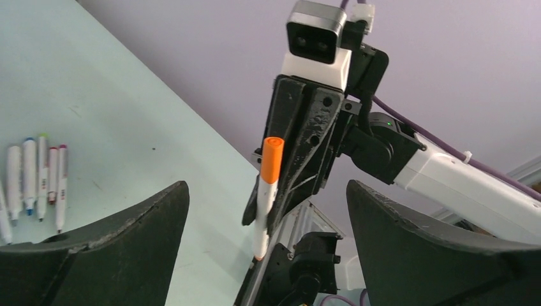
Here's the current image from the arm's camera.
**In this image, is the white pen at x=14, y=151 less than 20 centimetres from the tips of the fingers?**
No.

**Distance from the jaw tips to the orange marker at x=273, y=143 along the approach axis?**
About 0.032 metres.

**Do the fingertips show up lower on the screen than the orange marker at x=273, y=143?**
Yes.

